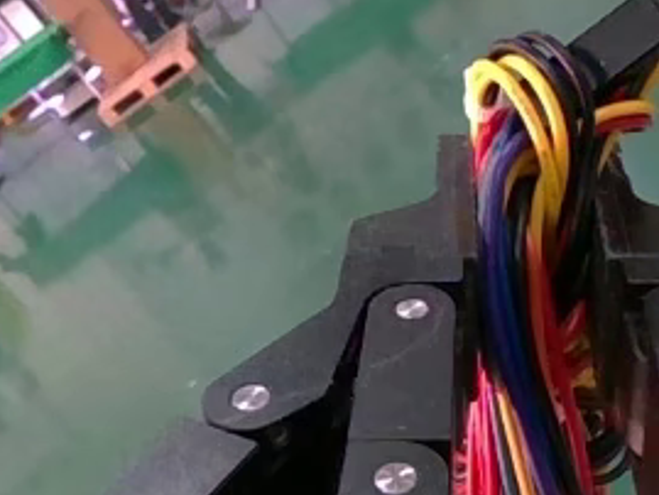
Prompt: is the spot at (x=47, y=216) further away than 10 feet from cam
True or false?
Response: True.

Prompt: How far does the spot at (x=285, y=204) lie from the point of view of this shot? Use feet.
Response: 11.2 feet.

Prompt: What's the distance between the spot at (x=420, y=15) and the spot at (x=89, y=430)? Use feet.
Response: 6.8 feet.

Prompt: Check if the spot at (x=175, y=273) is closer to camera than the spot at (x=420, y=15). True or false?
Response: True.

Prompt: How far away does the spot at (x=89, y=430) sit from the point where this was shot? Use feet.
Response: 9.8 feet.

